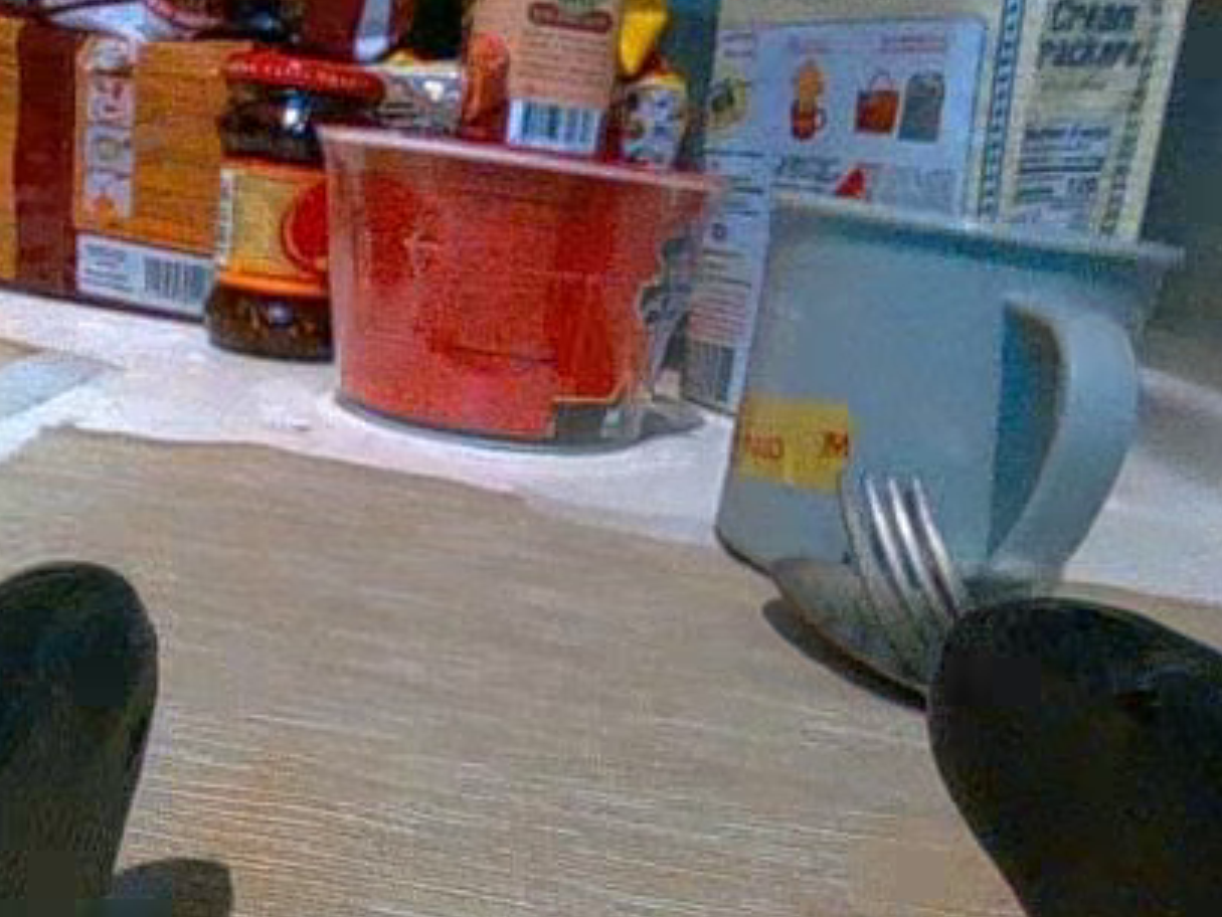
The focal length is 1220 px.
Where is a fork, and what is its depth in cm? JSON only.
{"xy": [900, 580], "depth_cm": 22.1}
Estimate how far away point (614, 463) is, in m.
0.35
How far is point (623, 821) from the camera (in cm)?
15.5
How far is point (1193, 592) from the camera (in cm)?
29.0
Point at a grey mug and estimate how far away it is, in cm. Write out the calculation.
Position in the image: (936, 411)
Endpoints: (750, 374), (1132, 428)
Apparent size = sqrt((1132 - 750)**2 + (428 - 374)**2) = 386 px
Real size ~ 7.8 cm
Distance = focal length * real size / apparent size = 1220 * 7.8 / 386 = 24.7 cm
